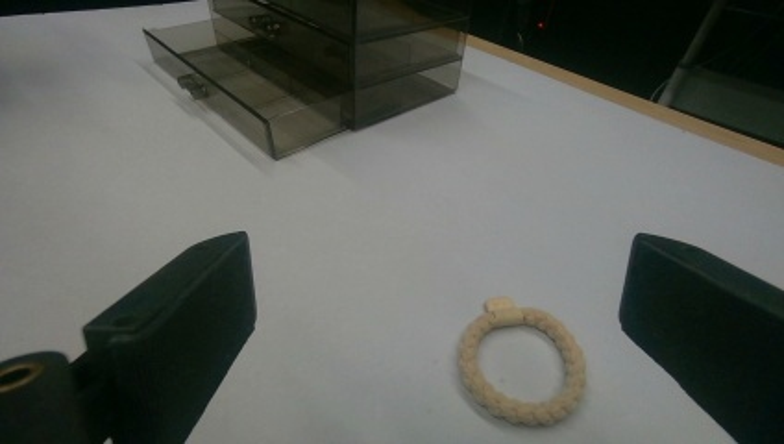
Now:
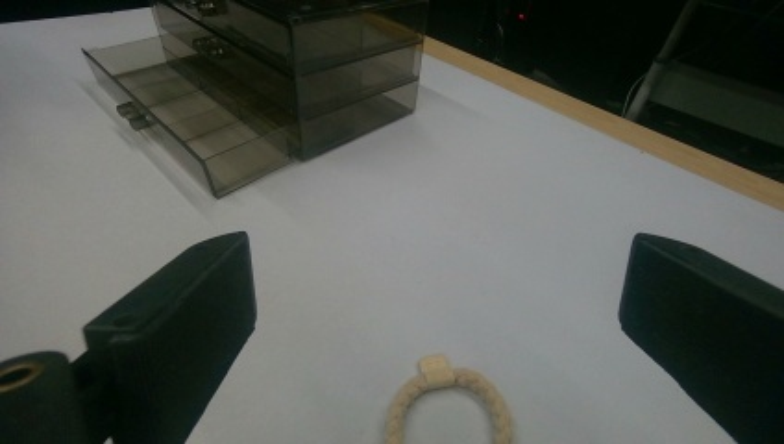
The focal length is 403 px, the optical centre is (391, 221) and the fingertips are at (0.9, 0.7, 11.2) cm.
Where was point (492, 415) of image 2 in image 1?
[562, 351]
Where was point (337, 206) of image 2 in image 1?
[391, 170]
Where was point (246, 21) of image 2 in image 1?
out of view
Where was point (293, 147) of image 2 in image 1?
[344, 116]
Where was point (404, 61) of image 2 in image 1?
[450, 40]
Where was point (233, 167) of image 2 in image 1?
[289, 133]
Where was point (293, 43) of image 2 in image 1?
[355, 9]
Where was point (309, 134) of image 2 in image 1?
[361, 104]
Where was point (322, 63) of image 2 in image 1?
[378, 33]
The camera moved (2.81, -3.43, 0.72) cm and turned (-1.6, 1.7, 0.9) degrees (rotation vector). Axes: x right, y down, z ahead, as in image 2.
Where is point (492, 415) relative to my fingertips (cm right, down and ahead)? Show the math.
Same point in image 1: (562, 351)
Lens distortion: small
Corrected for the turn = (562, 351) rotated by (1.6, -1.7, -0.9) degrees = (549, 335)
Disparity in y = 335 - 415 = -80 px
Pixels from centre = 335 - 221 = 114 px
Depth = (focal length * move down - pixels from centre * move ahead) / disparity = (403 * (-3.43) - 114 * 0.72) / (-80) = (-1382.29 - 82.08) / (-80) = -1464.37 / (-80) = 18.3 cm
Right of the camera = (x - centre x) * depth / focal length = (492 - 391) * 18.3 / 403 = 4.6 cm
Down from the camera = (y - centre y) * depth / focal length = (415 - 221) * 18.3 / 403 = 8.8 cm
From the fingertips = (right, down, depth) - fingertips = (4.6, 8.8, 18.3) - (0.9, 0.7, 11.2) = (3.7, 8.1, 7.1) cm
Between the fingers? no
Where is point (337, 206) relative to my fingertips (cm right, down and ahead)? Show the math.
Same point in image 1: (391, 170)
Lens distortion: small
Corrected for the turn = (391, 170) rotated by (1.6, -1.7, -0.9) degrees = (378, 159)
Disparity in y = 159 - 206 = -47 px
Pixels from centre = 159 - 221 = -62 px
Depth = (focal length * move down - pixels from centre * move ahead) / disparity = (403 * (-3.43) - (-62) * 0.72) / (-47) = (-1382.29 - (-44.64)) / (-47) = -1337.65 / (-47) = 28.5 cm
Right of the camera = (x - centre x) * depth / focal length = (337 - 391) * 28.5 / 403 = -3.8 cm
Down from the camera = (y - centre y) * depth / focal length = (206 - 221) * 28.5 / 403 = -1.1 cm
From the fingertips = (right, down, depth) - fingertips = (-3.8, -1.1, 28.5) - (0.9, 0.7, 11.2) = (-4.7, -1.8, 17.3) cm
Between the fingers? no
